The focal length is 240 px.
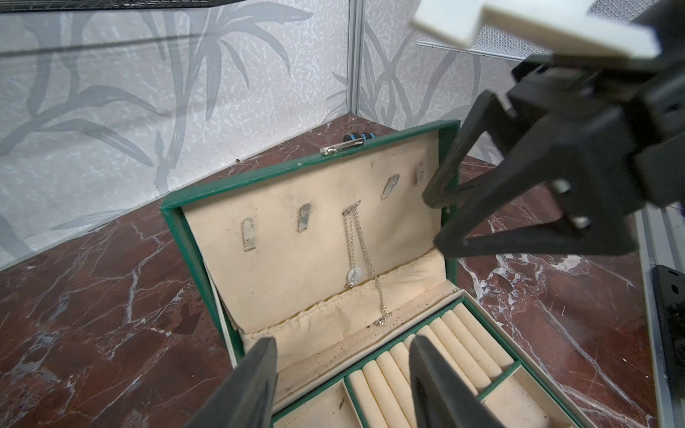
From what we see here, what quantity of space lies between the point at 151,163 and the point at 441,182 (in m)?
0.527

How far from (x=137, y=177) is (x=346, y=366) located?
0.496 meters

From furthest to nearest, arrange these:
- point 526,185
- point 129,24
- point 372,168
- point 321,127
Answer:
point 321,127 > point 129,24 > point 372,168 > point 526,185

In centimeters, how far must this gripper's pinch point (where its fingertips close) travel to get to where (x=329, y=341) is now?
14.3

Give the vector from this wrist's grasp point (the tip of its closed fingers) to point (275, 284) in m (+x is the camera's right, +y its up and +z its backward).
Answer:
(-0.053, -0.004, -0.097)

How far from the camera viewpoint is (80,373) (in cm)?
25.2

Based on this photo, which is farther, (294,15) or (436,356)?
(294,15)

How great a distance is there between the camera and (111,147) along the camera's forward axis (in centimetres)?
41.0

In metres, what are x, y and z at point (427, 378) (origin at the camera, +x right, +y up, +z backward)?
(0.027, -0.049, -0.076)

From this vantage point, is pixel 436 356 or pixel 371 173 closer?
pixel 436 356

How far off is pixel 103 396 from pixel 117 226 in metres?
0.262

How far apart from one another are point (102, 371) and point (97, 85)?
14.96 inches

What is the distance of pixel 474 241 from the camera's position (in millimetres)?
136

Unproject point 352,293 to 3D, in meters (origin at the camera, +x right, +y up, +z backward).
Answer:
(0.010, -0.069, -0.220)

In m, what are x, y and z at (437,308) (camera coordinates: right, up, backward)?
(0.103, -0.095, -0.256)

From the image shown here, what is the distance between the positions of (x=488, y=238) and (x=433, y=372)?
3.46 inches

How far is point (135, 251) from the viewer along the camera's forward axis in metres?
0.365

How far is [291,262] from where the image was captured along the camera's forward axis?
19.3 centimetres

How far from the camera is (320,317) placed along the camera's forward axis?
0.209 metres

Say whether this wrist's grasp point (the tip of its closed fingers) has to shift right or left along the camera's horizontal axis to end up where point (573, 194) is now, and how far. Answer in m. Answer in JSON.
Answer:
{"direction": "right", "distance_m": 0.100}

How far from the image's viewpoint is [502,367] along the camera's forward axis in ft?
0.711

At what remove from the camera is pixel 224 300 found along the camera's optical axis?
0.572 ft

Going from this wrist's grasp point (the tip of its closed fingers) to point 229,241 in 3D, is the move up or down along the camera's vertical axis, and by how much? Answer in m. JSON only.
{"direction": "up", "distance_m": 0.032}

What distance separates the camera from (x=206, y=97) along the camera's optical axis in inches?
19.37

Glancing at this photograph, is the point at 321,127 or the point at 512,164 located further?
the point at 321,127

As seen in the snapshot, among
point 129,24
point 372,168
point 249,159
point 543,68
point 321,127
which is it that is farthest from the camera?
point 321,127

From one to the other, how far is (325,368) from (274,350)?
0.142m
